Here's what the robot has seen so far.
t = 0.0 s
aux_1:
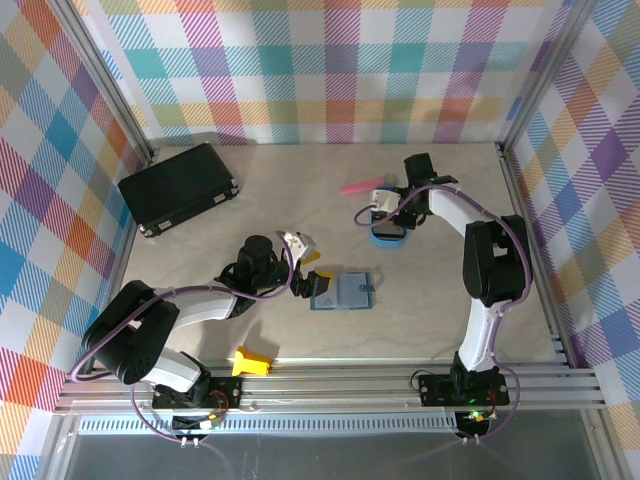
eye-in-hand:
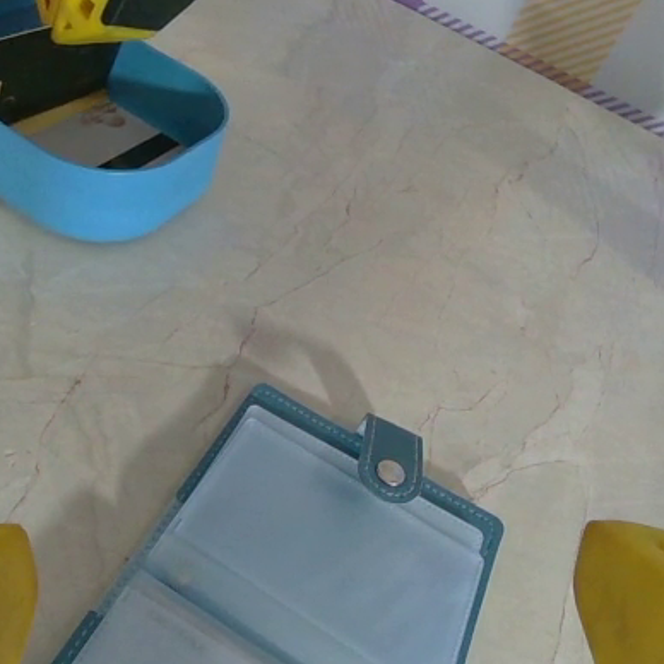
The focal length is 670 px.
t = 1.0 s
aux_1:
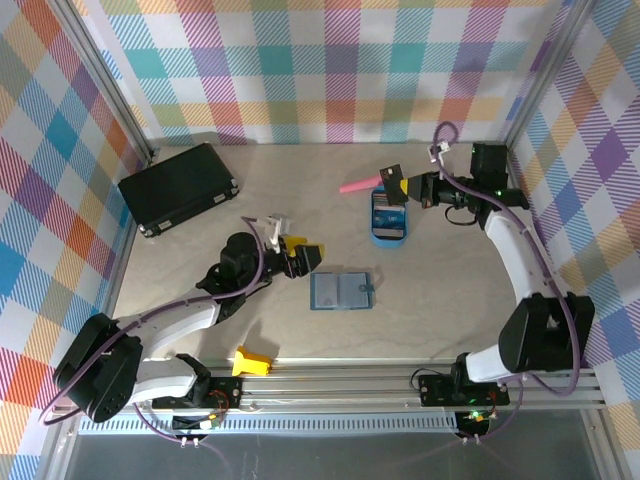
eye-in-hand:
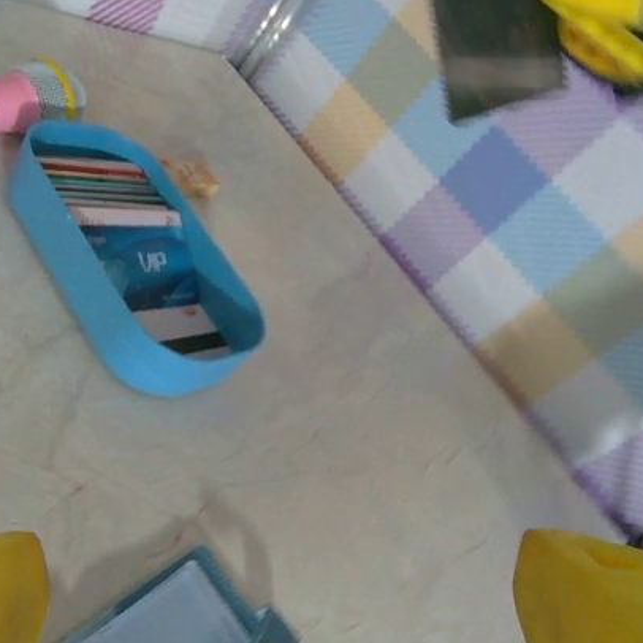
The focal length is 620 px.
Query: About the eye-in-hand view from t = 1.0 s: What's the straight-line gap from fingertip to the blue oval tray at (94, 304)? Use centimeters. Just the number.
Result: 26.3
